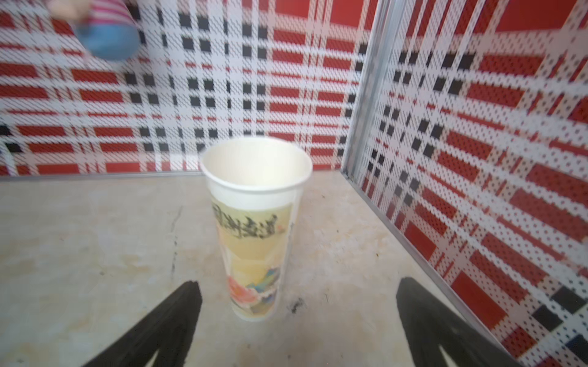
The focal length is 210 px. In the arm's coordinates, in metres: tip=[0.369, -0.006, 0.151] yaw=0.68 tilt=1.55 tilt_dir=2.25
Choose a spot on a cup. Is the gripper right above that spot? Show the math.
Cup: at (254, 222)
Where the gripper would land: below the image
Offset right in the image ≈ -0.030 m
Offset up in the image ≈ 0.057 m
Image right, in the arm's axes = (cos(yaw), sin(yaw)) = (cos(0.68), sin(0.68)) = (0.778, 0.629)
Image up, in the arm's axes = (-sin(yaw), cos(yaw)) = (-0.629, 0.778)
Move = offset right × image right + offset up × image up = -0.030 × (0.778, 0.629) + 0.057 × (-0.629, 0.778) = (-0.059, 0.025) m
New position = tip + move = (0.369, -0.006) + (-0.059, 0.025) = (0.310, 0.019) m
Distance to move = √((-0.059)² + 0.025²) = 0.064 m
Lined up (within 0.02 m)? 0.064 ≥ 0.02, so no
